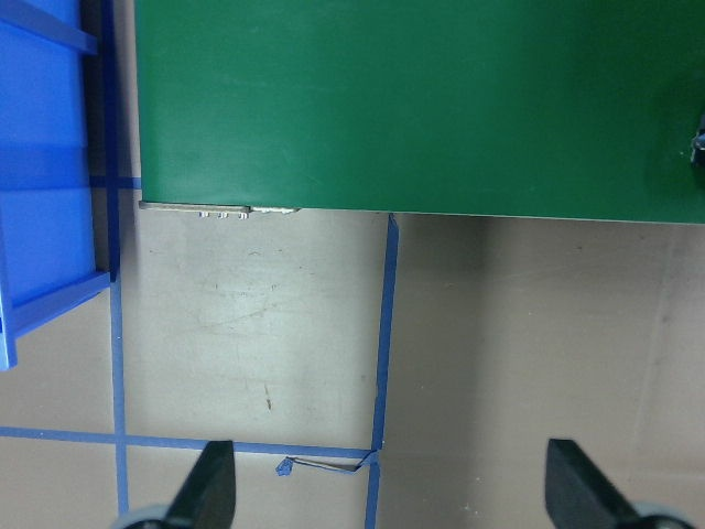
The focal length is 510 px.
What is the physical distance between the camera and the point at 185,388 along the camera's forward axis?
469 mm

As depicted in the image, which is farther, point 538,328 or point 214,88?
point 538,328

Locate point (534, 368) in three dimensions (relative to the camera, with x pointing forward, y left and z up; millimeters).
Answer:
(461, -162, -92)

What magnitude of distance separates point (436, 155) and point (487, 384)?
223mm

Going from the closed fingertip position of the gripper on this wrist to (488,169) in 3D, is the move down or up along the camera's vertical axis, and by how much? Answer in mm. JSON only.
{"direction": "up", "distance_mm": 126}

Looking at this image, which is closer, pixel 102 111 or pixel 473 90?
pixel 473 90

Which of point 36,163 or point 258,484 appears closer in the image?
point 36,163

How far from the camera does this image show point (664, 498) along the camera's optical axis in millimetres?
485

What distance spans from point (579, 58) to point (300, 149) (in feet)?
0.652

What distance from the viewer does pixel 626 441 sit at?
474 mm

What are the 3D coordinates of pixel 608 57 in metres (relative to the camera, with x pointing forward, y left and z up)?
(0.343, -0.170, 0.141)

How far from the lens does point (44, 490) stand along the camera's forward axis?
0.492 meters

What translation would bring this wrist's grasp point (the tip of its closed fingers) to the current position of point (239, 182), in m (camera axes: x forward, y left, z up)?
(0.201, 0.094, 0.117)

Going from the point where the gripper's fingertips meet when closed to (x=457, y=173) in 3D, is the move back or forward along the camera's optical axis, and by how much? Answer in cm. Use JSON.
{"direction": "forward", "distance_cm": 19.8}

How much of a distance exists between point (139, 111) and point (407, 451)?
365 millimetres

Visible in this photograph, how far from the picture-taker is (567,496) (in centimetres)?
13.1

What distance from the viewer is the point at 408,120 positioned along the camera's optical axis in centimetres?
35.2

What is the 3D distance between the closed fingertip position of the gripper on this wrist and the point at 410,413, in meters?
0.323

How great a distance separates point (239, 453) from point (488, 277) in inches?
11.12

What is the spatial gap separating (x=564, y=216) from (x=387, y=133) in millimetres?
139

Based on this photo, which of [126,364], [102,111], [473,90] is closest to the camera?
[473,90]

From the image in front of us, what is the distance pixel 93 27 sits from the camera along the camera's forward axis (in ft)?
1.340

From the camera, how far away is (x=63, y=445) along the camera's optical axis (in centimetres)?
48.2

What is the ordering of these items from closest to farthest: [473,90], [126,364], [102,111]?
[473,90] < [102,111] < [126,364]

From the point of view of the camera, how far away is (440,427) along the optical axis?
18.63 inches

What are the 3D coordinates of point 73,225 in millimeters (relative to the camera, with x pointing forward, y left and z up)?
(405, 224, 33)

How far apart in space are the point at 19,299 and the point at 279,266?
0.191 metres
